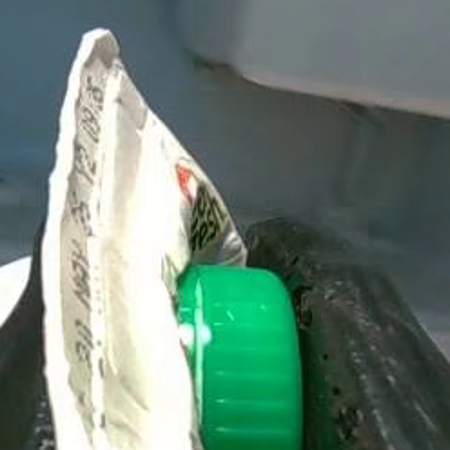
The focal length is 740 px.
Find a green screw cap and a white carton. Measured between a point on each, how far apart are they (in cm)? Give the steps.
Green screw cap: pixel (244, 398), depth: about 6.8 cm
White carton: pixel (109, 285), depth: about 6.9 cm
Gap across the image: about 1.6 cm
Depth gap = 6.9 - 6.8 = 0.1 cm
Distance = sqrt(gap across the image^2 + depth gap^2) = sqrt(1.6^2 + 0.1^2) = 1.6 cm
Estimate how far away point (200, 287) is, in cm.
7.5
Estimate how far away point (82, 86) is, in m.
0.083
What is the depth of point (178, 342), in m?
0.070
